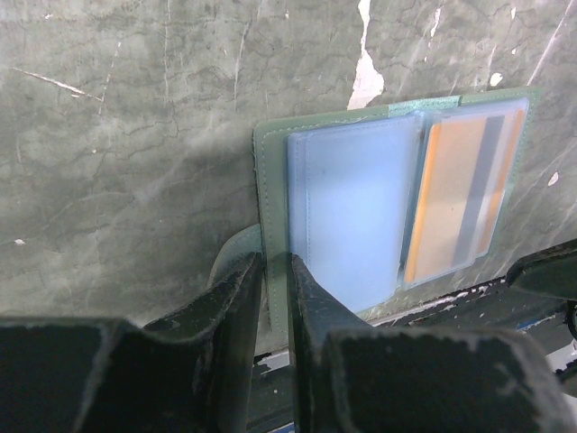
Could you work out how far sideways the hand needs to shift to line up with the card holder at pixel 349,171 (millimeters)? Roughly 24 mm to the right for the card holder at pixel 349,171.
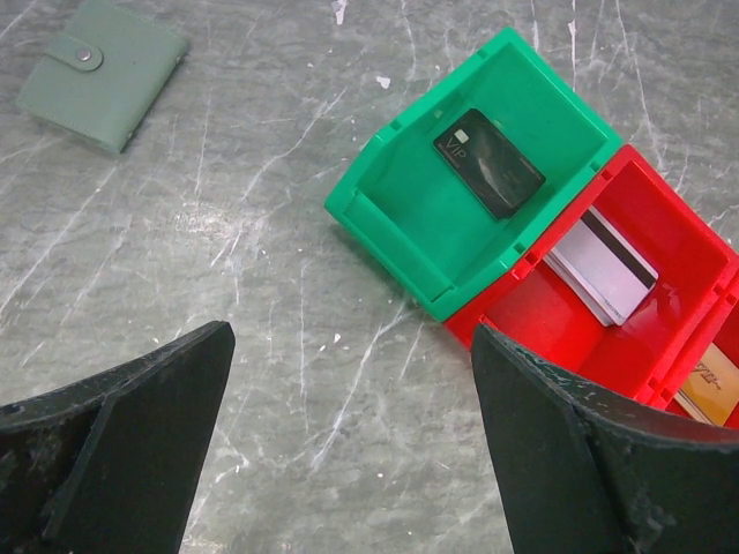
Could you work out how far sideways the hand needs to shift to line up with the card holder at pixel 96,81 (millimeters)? Roughly 201 mm to the left for the card holder at pixel 96,81.
